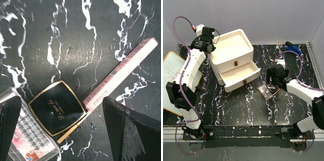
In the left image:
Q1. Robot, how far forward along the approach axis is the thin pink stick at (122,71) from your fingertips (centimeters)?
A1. 5.4 centimeters

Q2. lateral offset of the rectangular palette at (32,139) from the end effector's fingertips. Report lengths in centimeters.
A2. 4.7 centimeters to the left

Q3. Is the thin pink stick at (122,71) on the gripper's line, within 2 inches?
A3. No

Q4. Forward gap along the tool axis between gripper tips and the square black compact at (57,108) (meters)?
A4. 0.018 meters

